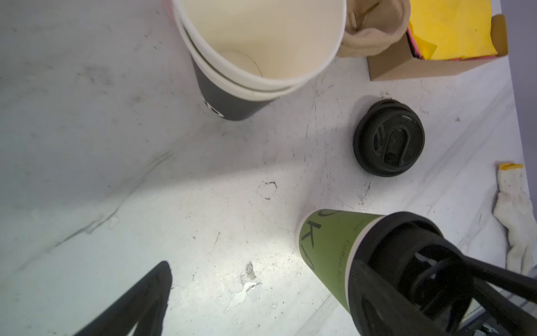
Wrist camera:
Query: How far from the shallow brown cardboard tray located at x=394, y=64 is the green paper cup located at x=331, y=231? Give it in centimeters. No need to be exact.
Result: About 21 centimeters.
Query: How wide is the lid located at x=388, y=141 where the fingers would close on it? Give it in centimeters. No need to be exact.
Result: About 8 centimeters.
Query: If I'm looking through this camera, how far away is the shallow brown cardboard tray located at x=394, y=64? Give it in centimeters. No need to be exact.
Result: About 23 centimeters.
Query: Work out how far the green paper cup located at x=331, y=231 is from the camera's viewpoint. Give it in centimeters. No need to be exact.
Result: About 16 centimeters.
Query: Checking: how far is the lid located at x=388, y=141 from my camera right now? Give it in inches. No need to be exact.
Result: About 9 inches.
